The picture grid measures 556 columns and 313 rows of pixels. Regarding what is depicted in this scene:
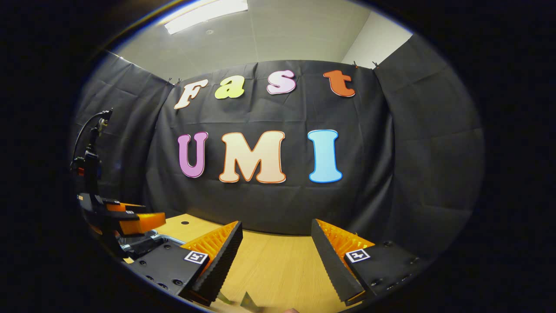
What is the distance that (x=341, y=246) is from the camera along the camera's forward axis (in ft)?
0.281

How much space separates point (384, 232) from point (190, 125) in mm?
1561

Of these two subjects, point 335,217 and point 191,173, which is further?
point 191,173

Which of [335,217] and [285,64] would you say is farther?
[285,64]

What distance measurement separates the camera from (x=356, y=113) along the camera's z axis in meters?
0.691

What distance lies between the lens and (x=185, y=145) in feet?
2.505

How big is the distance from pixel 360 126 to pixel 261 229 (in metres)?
0.880

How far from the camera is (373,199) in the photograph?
0.646 metres

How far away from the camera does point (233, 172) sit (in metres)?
0.720

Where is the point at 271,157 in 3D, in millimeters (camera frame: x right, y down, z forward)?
(-37, -17, 719)

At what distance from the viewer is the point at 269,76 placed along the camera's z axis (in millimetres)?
786

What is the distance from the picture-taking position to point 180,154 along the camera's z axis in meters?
0.764

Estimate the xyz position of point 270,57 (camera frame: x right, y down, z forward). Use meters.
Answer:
(-0.118, -1.742, 1.514)

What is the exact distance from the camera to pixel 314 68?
76.3 centimetres

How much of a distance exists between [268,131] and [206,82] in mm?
758

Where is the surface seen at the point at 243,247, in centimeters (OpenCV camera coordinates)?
(-16.6, 46.4, 51.9)

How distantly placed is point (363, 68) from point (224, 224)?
165.1 centimetres

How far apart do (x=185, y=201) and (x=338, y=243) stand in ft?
3.189

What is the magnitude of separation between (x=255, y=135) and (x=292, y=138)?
0.669 ft

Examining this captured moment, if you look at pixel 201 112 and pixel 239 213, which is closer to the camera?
pixel 239 213

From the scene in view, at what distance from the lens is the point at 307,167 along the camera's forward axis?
0.692m
